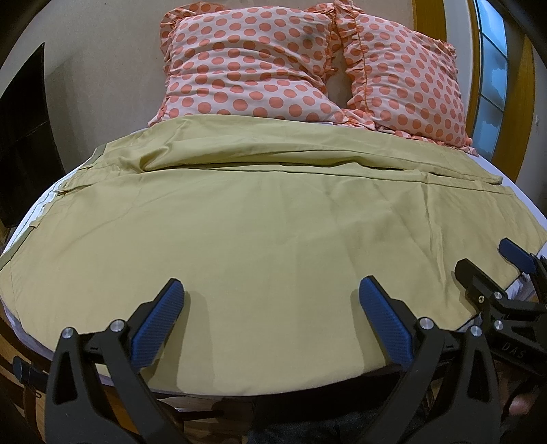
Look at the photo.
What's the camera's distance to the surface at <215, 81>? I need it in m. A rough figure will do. Roughly 0.36 m.
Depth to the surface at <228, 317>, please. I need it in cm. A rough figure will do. Maybe 10 cm.
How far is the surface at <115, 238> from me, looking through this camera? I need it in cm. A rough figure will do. Estimated at 14 cm.
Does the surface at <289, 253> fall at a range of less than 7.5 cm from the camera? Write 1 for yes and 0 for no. 0
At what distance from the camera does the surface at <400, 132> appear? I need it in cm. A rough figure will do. That's 40 cm.
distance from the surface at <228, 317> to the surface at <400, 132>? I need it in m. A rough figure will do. My estimate is 0.52 m.
